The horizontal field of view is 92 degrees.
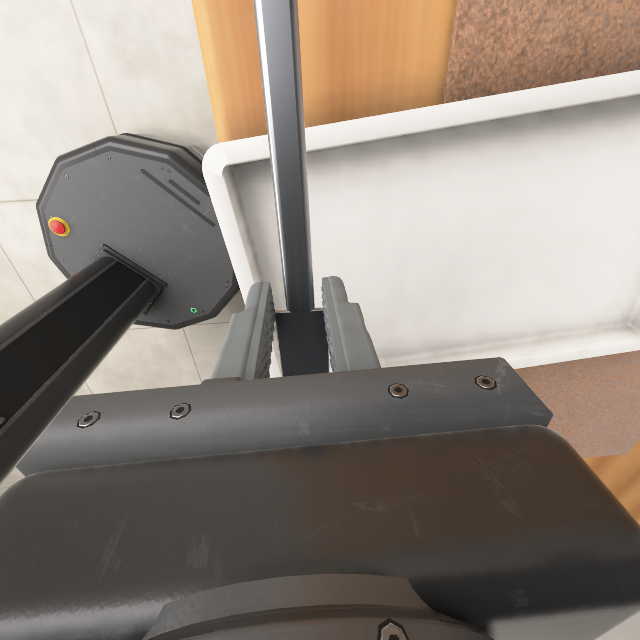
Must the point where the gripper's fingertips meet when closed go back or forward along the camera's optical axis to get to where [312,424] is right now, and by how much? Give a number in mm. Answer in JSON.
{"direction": "back", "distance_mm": 98}

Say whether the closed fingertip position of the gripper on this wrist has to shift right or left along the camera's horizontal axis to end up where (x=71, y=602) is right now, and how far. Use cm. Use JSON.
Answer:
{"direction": "left", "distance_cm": 2.2}

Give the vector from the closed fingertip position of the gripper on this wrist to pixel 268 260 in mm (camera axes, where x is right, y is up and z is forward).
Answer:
(-42, 49, 158)

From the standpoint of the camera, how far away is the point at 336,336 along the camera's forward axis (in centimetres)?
11.3

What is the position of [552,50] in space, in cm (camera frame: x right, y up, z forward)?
(18.7, 21.7, 24.7)

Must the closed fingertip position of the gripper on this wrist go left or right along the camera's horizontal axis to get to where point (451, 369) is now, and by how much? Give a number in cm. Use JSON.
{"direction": "right", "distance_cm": 4.5}

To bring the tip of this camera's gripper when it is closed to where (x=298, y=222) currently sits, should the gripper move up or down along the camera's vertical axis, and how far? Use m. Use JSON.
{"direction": "up", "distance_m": 0.031}

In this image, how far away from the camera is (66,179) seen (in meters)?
0.71

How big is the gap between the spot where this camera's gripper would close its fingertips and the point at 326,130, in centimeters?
15.1

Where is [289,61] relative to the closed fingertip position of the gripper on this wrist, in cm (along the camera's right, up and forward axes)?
(0.1, 8.0, -5.3)

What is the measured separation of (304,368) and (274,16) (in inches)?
5.92

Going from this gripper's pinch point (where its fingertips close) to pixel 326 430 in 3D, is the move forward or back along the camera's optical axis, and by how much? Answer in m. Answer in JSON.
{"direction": "back", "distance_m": 0.099}

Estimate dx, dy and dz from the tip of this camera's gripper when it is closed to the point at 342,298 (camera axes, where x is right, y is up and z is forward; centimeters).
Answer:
(2.2, -0.3, -2.6)

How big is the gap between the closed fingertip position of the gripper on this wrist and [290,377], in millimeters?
90

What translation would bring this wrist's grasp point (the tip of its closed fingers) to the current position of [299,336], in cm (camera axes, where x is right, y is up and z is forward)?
(0.1, -2.2, 0.4)

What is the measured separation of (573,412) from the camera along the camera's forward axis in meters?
0.50

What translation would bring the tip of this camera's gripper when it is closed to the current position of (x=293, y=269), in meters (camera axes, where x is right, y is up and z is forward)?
(-0.001, 0.012, -0.015)

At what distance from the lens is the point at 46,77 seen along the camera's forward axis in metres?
0.81
